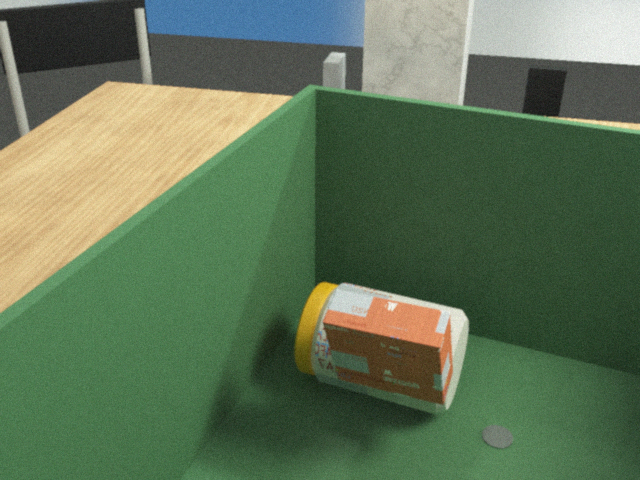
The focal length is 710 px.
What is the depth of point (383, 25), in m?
1.54
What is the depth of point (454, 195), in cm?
60.9
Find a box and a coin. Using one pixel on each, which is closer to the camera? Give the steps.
Box: at (390, 345), depth ≈ 47.3 cm
Coin: at (497, 436), depth ≈ 55.6 cm
Comparison: 47.3 < 55.6
Closer: box
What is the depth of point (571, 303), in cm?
61.4
